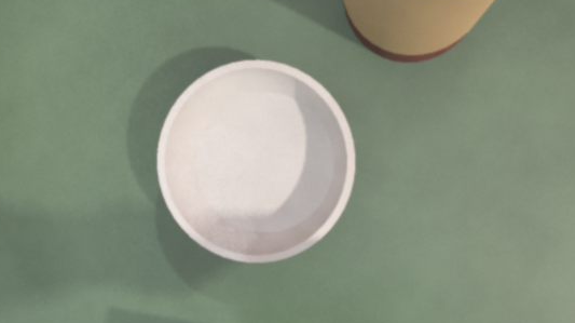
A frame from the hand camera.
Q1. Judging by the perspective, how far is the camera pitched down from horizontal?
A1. 81 deg

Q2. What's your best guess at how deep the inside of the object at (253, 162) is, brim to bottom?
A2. 2 centimetres

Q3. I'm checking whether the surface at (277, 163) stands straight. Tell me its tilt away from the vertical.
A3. 90 deg

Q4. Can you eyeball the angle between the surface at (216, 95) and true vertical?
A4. 22 deg

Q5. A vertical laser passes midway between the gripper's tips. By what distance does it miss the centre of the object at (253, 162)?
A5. 6 centimetres

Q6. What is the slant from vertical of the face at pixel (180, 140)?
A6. 16 deg

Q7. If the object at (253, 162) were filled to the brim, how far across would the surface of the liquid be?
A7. 7 centimetres

